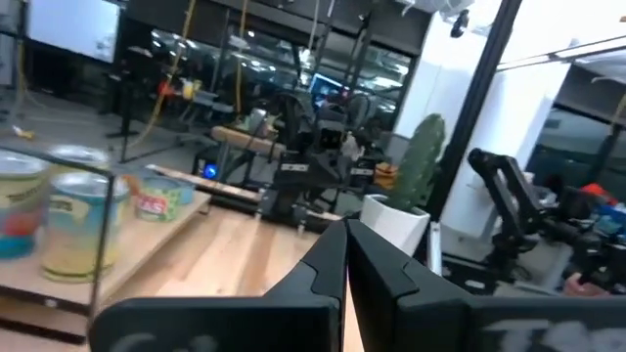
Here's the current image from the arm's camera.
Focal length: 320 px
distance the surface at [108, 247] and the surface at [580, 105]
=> 4.14 metres
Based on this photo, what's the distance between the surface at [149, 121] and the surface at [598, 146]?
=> 4.74 metres
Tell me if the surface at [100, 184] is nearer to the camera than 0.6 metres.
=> yes
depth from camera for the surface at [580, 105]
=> 3.17 metres
